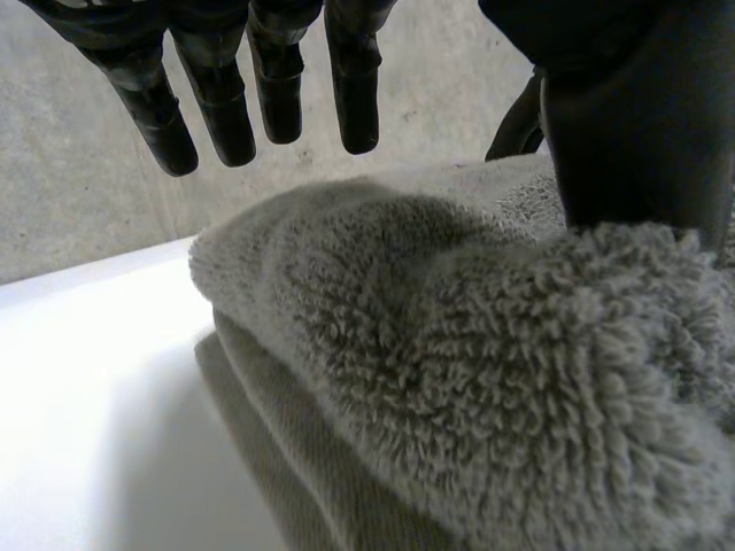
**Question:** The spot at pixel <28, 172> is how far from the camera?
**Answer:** 50.6 cm

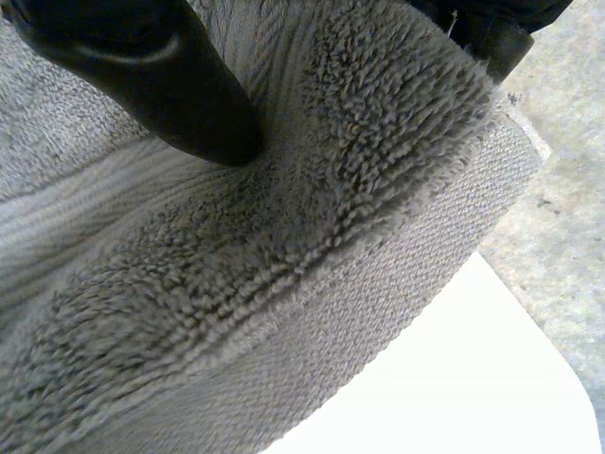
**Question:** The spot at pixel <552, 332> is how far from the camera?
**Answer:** 50.6 cm

